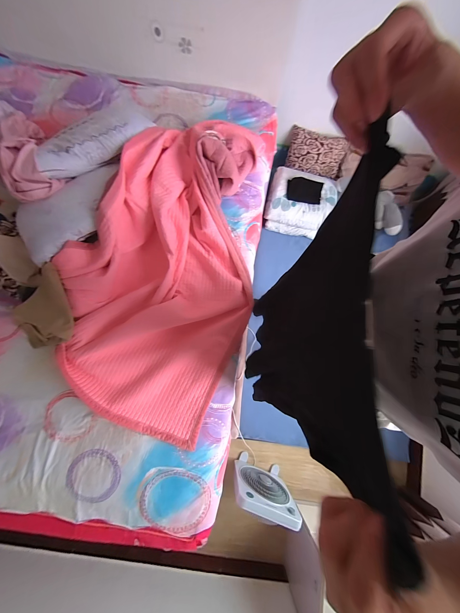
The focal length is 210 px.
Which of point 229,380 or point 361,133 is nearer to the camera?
point 361,133

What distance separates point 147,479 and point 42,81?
7.492 feet

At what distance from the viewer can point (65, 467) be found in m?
0.874

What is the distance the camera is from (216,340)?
981mm

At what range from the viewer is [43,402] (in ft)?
3.037

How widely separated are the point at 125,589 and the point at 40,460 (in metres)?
0.782

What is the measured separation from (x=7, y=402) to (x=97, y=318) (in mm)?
544

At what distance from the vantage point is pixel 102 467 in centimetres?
87.3

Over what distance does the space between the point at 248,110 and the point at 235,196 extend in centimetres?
55.0

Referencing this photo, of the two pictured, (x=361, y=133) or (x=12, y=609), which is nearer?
(x=361, y=133)

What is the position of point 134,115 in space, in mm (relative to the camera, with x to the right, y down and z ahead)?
(-500, -1001, 1113)

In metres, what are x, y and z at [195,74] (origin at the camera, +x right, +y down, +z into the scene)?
(-0.206, -1.374, 1.254)

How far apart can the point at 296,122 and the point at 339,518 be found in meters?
2.028

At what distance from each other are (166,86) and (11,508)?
2.239 meters

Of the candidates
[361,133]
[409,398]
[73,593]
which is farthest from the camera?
[73,593]

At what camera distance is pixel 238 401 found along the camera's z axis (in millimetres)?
1340

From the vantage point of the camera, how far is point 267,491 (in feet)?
3.626

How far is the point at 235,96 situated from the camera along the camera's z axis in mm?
1260

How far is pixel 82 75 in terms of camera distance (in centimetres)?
131.2

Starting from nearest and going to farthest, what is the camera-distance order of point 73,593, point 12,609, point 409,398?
1. point 409,398
2. point 12,609
3. point 73,593

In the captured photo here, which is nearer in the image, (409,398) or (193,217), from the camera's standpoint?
(409,398)

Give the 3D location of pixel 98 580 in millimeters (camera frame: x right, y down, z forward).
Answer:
(-643, 1341, 1039)

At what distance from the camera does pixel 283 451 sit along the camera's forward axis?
4.714ft
